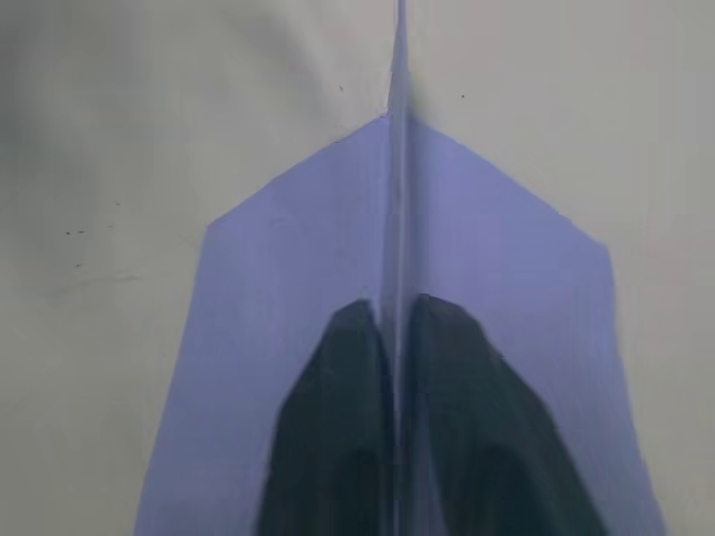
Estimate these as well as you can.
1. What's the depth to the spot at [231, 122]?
Somewhere near 5.2in.
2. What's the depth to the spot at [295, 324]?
Somewhere near 4.0in.
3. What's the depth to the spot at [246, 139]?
Somewhere near 5.1in.
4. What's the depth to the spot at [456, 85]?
Somewhere near 5.2in.
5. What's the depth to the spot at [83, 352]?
Somewhere near 4.0in.
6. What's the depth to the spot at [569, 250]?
Somewhere near 4.5in.
